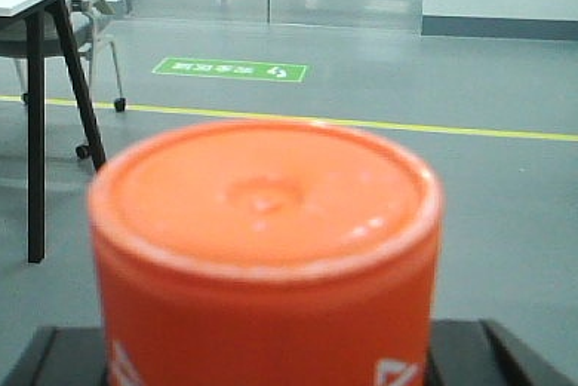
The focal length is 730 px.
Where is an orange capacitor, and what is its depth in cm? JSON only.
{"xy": [266, 328], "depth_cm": 7.2}
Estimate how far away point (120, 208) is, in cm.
8.2
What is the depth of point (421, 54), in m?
3.828
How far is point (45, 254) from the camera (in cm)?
207.9
